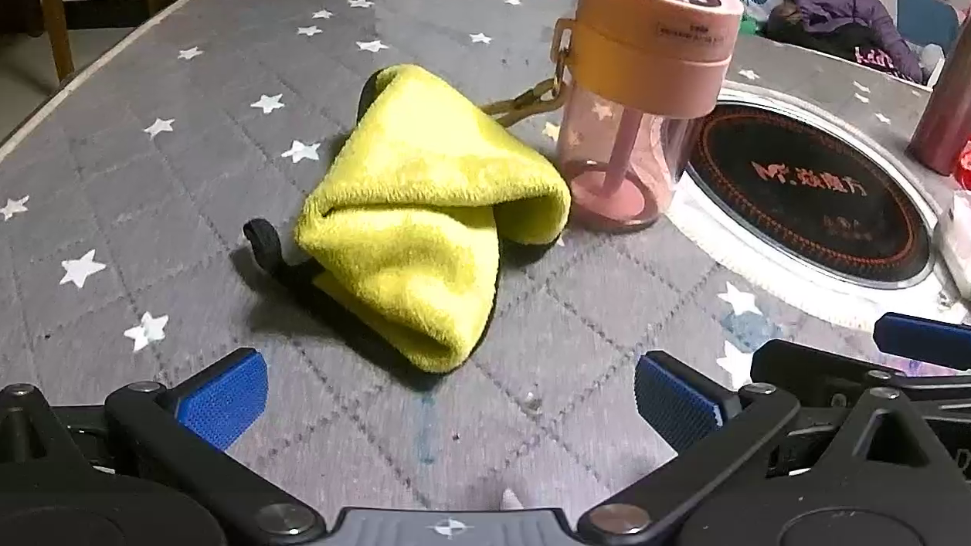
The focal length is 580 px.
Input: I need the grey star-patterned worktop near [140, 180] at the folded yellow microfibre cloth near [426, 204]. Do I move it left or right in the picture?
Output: right
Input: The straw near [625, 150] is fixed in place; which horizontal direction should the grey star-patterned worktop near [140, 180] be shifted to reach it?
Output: right
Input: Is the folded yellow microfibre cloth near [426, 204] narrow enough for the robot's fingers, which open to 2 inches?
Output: no
